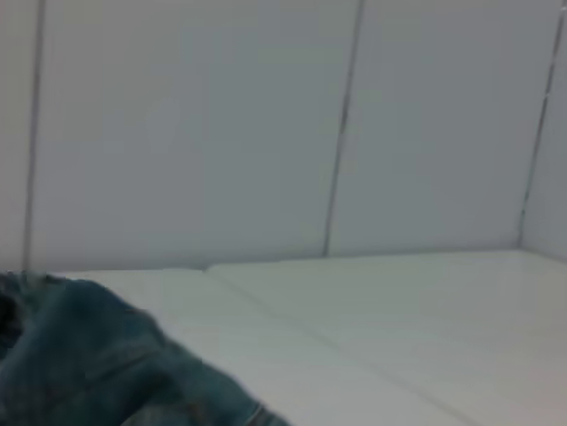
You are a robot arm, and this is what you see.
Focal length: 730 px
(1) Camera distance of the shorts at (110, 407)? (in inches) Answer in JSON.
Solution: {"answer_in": 13.2}
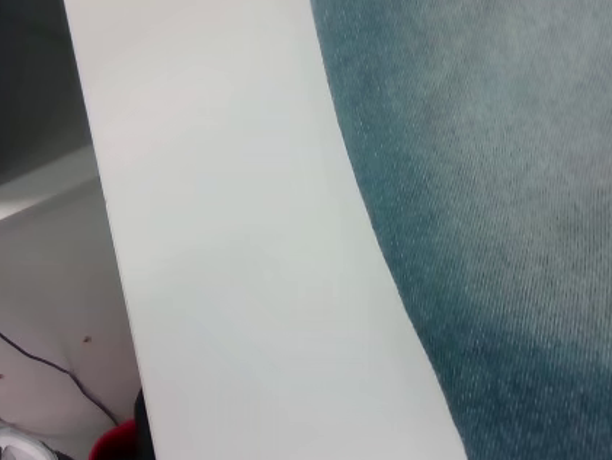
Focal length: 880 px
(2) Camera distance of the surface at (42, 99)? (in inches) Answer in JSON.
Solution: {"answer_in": 27.9}
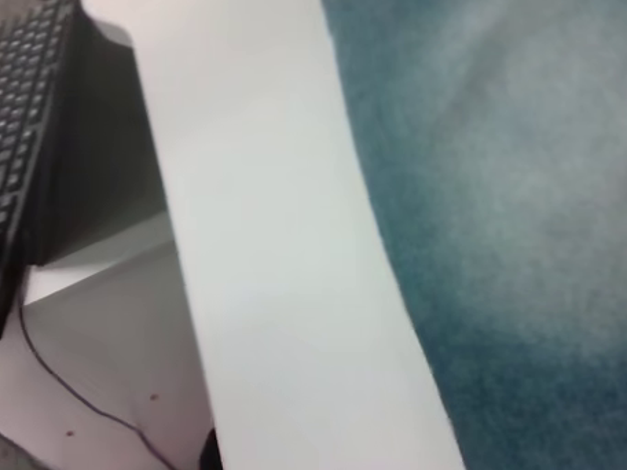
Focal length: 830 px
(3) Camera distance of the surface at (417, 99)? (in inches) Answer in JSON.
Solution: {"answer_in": 11.9}
